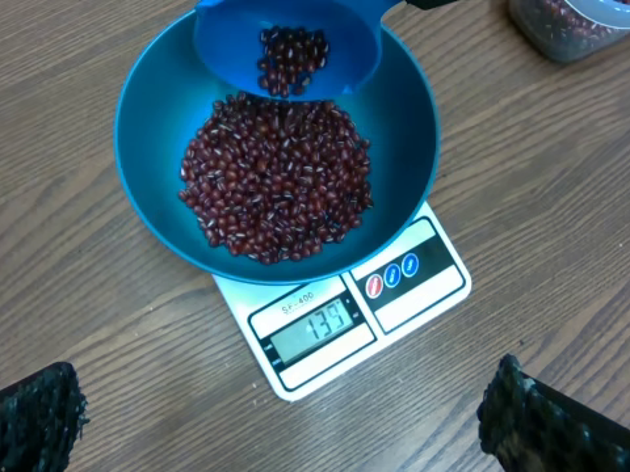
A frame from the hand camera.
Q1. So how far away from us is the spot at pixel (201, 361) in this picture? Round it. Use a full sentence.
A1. The spot at pixel (201, 361) lies at roughly 28 cm from the camera.

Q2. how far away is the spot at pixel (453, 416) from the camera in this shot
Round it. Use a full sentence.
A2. The estimated depth of the spot at pixel (453, 416) from the camera is 29 cm.

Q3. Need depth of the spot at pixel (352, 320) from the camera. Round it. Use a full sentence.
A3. The camera depth at the spot at pixel (352, 320) is 28 cm.

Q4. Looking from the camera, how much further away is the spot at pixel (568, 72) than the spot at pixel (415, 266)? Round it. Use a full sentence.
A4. Compared with the spot at pixel (415, 266), the spot at pixel (568, 72) is farther from the lens by 7 cm.

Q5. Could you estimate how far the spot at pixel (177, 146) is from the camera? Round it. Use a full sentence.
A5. From the viewpoint of this photo, the spot at pixel (177, 146) is 27 cm away.

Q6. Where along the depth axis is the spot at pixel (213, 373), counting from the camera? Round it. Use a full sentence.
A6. The spot at pixel (213, 373) has a depth from the camera of 28 cm.

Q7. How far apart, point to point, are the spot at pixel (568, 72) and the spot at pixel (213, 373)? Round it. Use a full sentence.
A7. The spot at pixel (568, 72) and the spot at pixel (213, 373) are 37 cm apart.

